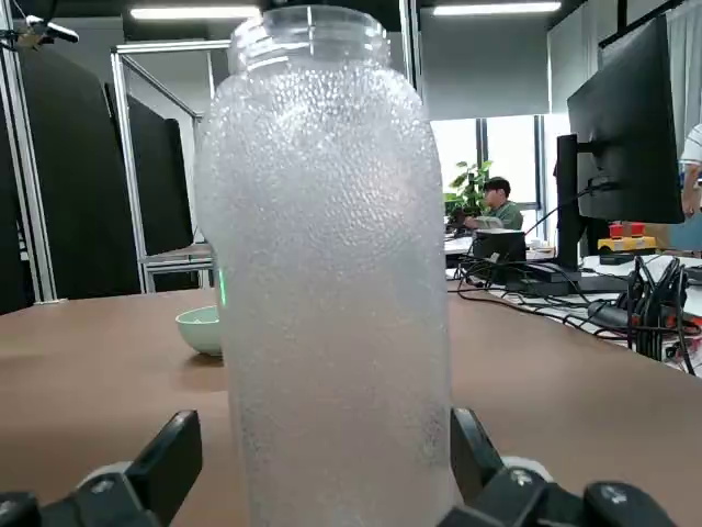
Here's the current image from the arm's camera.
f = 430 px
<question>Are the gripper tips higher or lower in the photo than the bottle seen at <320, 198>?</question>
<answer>Lower.</answer>
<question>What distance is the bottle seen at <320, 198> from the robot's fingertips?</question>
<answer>0.082 metres.</answer>
